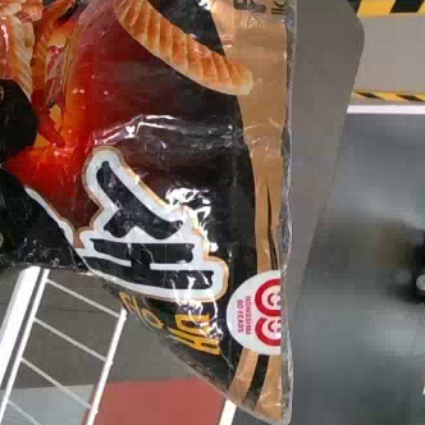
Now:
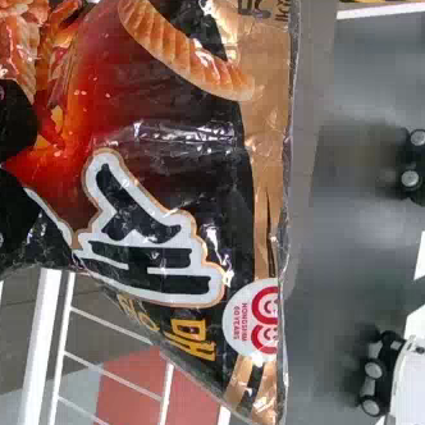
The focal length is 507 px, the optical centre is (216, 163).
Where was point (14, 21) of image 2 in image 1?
moved
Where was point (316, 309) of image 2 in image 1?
[314, 407]
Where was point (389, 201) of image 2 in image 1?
[401, 303]
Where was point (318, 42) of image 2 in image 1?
[327, 123]
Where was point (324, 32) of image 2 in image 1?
[334, 115]
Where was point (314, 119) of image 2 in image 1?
[316, 195]
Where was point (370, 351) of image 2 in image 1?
out of view
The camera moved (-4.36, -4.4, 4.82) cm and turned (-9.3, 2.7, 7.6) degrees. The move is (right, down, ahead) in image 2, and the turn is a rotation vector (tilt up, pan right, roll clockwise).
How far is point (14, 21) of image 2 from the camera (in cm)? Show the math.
In image 1: it moved, so can't triangulate
Estimated depth ≈ 21.1 cm
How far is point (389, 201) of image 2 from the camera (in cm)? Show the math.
In image 1: (401, 303)
Lens distortion: small
Without the rotation = (401, 303) rotated by (9.3, -2.7, -7.6) degrees = (381, 193)
Shift in x = 381 - 389 = -8 px, too small to triangulate
Estimated depth ≈ 416.9 cm
